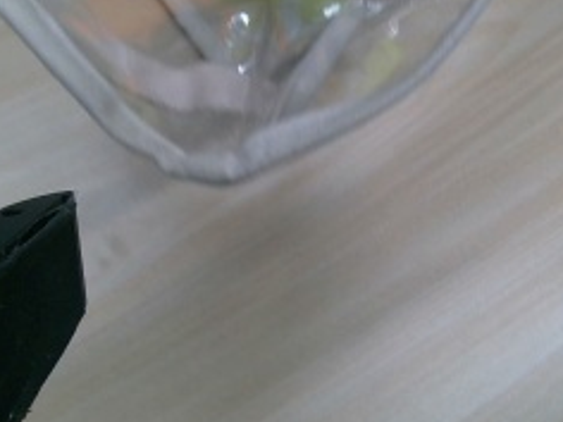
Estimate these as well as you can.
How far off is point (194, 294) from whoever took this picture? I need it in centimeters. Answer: 21.1 cm
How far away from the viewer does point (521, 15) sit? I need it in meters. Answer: 0.255 m
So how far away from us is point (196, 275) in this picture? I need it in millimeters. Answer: 213 mm
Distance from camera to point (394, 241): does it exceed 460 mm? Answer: no
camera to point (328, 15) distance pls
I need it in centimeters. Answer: 24.5 cm
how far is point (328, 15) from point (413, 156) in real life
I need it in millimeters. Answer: 80 mm
